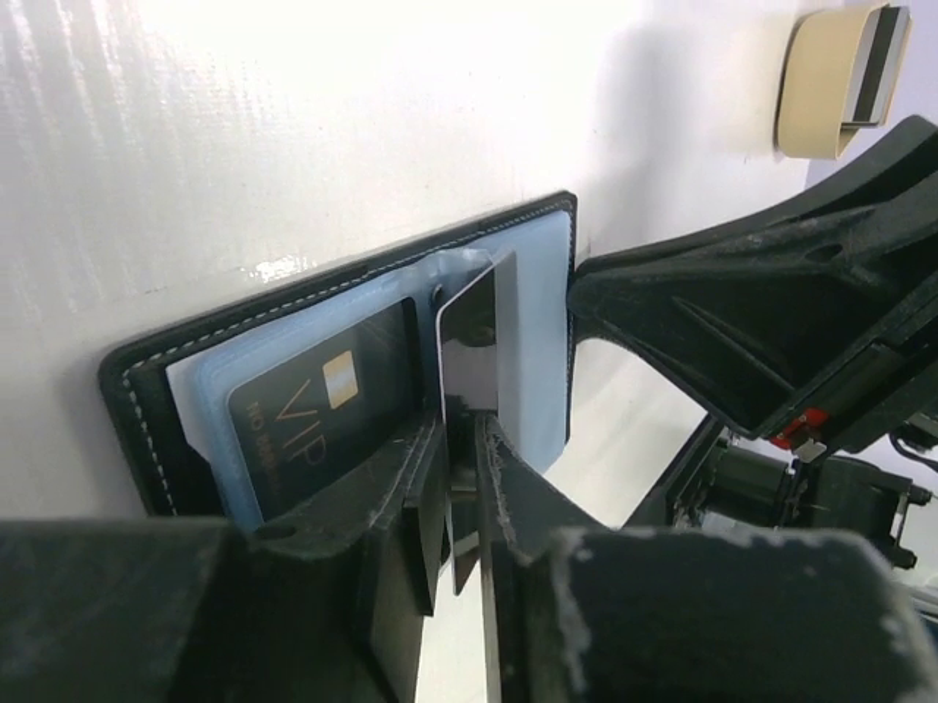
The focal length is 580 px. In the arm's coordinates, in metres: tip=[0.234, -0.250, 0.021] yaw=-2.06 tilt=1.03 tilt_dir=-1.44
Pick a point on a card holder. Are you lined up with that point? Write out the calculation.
Card holder: at (178, 484)
Where the gripper would land if lowered vertically: (450, 416)
Error right in the image ≈ -0.067 m
Error up in the image ≈ 0.012 m (measured parallel to the ground, though from here the point appears below the landing spot)
Image right, in the arm's axes = (cos(yaw), sin(yaw)) = (cos(-2.06), sin(-2.06)) = (-0.470, -0.883)
Image up, in the arm's axes = (-sin(yaw), cos(yaw)) = (0.883, -0.470)
Move = error right · image right + error up · image up = -0.067 · (-0.470, -0.883) + 0.012 · (0.883, -0.470) = (0.042, 0.054) m
Target = tip + move = (0.234, -0.250) + (0.042, 0.054) = (0.276, -0.196) m
Distance to move = √(0.042² + 0.054²) = 0.068 m
Lined up (within 0.02 m)? 0.068 ≥ 0.02, so no
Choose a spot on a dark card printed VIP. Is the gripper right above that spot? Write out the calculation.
Dark card printed VIP: at (317, 413)
Where the gripper would land if lowered vertically: (450, 416)
Error right in the image ≈ -0.039 m
Error up in the image ≈ 0.016 m
Image right, in the arm's axes = (cos(yaw), sin(yaw)) = (cos(-2.06), sin(-2.06)) = (-0.470, -0.883)
Image up, in the arm's axes = (-sin(yaw), cos(yaw)) = (0.883, -0.470)
Move = error right · image right + error up · image up = -0.039 · (-0.470, -0.883) + 0.016 · (0.883, -0.470) = (0.032, 0.027) m
Target = tip + move = (0.234, -0.250) + (0.032, 0.027) = (0.266, -0.223) m
Distance to move = √(0.032² + 0.027²) = 0.042 m
Lined up (within 0.02 m)? 0.042 ≥ 0.02, so no
